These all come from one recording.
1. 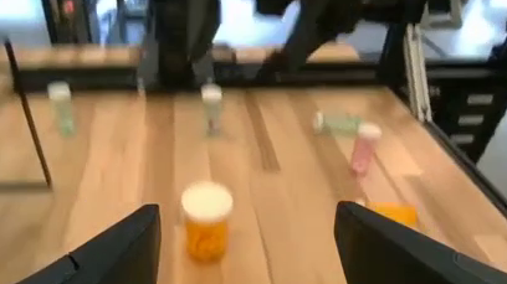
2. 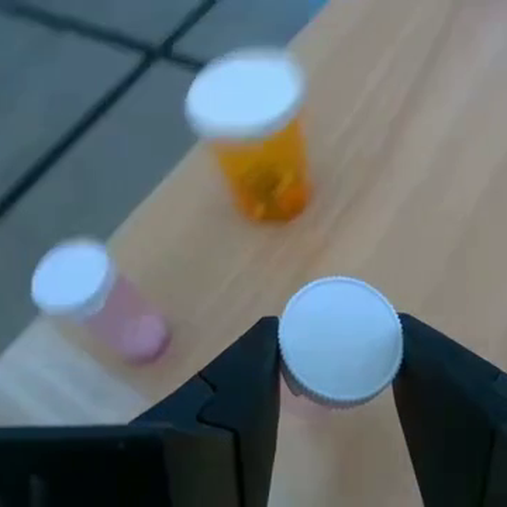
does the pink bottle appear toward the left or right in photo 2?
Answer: Left.
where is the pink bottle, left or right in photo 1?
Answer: Right.
